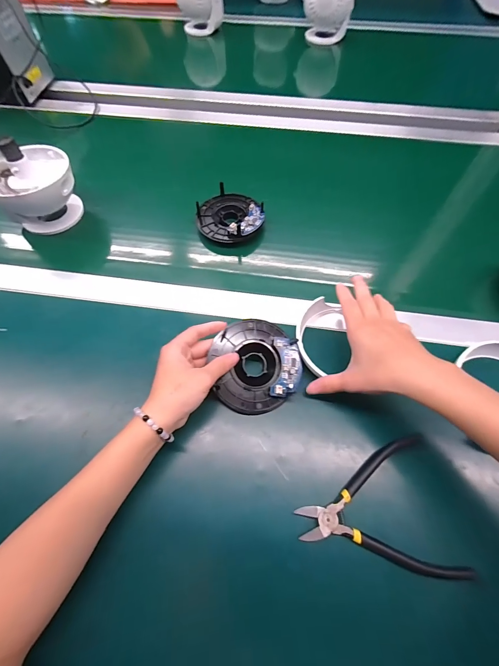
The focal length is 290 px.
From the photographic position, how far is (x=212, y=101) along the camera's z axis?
699 mm

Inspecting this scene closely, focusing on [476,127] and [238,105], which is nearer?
[476,127]

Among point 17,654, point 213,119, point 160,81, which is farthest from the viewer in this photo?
point 160,81

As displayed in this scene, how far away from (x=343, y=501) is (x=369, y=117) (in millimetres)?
761

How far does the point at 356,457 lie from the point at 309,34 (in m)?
1.028

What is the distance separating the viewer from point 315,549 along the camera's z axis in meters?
0.264

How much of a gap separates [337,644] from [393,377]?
0.728 feet

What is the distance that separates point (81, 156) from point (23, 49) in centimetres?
26.3

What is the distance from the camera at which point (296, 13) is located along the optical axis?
2.998 feet

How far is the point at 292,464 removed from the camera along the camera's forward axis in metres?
0.299

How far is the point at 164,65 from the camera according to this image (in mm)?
1357

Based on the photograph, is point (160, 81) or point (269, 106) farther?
point (160, 81)

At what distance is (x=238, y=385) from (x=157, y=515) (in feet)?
0.477

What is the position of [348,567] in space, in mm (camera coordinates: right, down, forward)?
(87, 206, 259)

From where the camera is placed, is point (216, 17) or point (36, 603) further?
point (216, 17)

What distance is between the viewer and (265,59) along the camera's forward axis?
3.294 ft

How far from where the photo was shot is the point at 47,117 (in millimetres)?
690

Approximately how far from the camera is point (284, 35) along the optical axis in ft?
3.169

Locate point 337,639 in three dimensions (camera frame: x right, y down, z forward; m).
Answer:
(0.072, 0.251, 0.240)

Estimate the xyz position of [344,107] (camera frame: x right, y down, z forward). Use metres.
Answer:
(0.217, -0.513, 0.667)

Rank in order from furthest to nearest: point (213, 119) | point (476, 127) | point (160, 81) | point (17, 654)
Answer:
point (160, 81) > point (213, 119) > point (476, 127) > point (17, 654)

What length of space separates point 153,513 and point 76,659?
10.6cm

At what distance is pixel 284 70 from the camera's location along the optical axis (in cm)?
101.5
